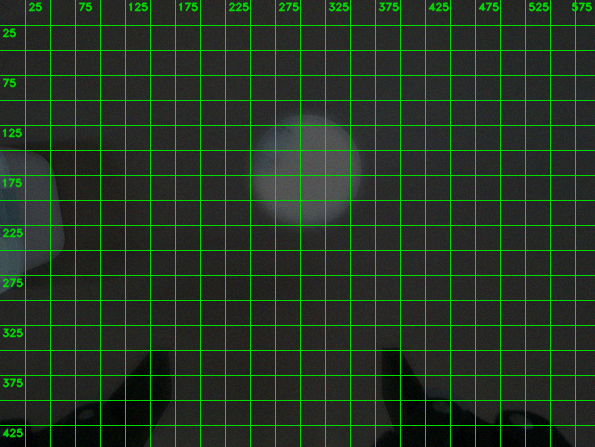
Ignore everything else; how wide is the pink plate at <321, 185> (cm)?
18cm

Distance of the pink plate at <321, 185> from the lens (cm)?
62cm

